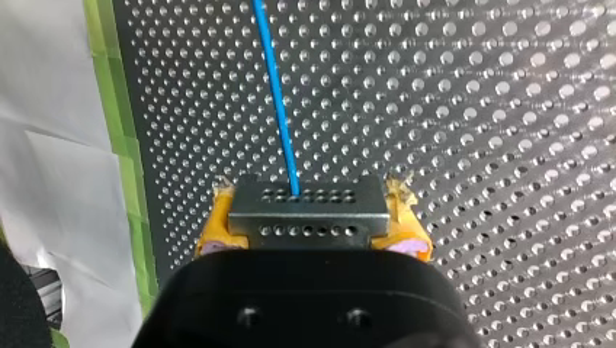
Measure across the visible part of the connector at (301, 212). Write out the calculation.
True size ≈ 4.3 cm
Opposite edges: (230, 212), (387, 212)
Size in the image = 387 − 230 = 157 px
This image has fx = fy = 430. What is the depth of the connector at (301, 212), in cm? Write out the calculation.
Depth = focal length × true size ÷ size in the image = 430 × 4.3 ÷ 157 = 11.8 cm
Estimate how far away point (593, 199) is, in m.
0.306
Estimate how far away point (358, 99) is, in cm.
36.8
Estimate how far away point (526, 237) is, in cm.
33.8
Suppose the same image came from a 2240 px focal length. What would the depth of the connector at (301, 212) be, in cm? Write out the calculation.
Depth = focal length × true size ÷ size in the image = 2240 × 4.3 ÷ 157 = 61.4 cm
